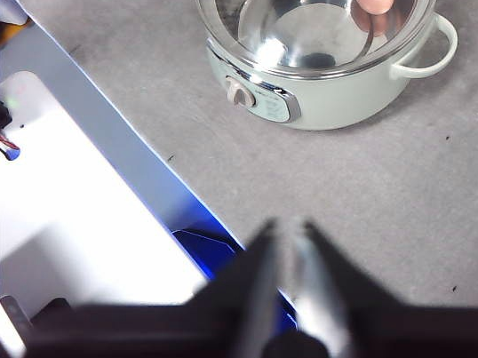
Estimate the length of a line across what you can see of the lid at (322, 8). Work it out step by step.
True span ~ 22.5 cm
Edge pixels: (199, 8), (433, 8)
Span in pixels = 433 - 199 = 234 px
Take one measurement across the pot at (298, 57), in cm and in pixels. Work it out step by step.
True span ~ 23.5 cm
Edge pixels: (208, 33), (456, 33)
Span in pixels = 456 - 208 = 248 px
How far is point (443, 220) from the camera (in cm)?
43.4
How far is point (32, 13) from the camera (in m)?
0.58
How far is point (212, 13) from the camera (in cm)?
40.5
